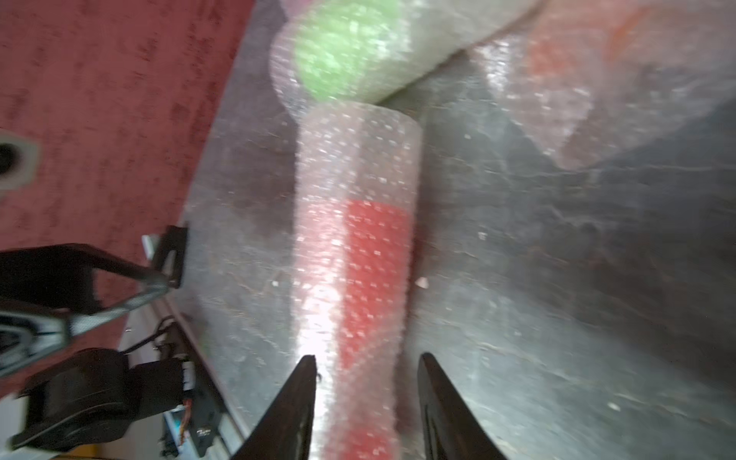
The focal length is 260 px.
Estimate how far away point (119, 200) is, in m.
0.502
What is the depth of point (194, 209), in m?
0.490
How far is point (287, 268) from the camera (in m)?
0.313
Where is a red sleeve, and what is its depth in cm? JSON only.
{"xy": [359, 247], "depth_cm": 17.6}
